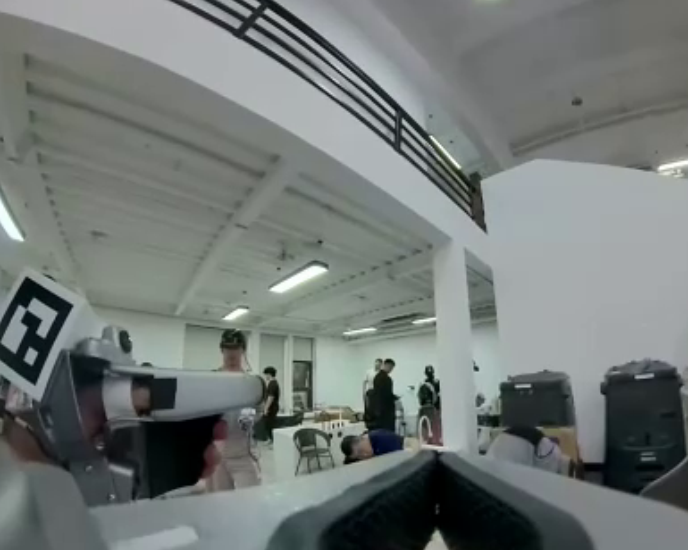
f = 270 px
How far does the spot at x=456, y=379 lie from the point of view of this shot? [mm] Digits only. 1878
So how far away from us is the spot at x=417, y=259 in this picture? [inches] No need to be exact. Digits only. 122
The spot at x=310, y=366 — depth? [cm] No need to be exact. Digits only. 596
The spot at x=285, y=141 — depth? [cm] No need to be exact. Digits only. 148
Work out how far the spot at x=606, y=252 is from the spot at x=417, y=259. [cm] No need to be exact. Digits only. 208
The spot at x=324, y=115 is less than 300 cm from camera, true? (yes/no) yes
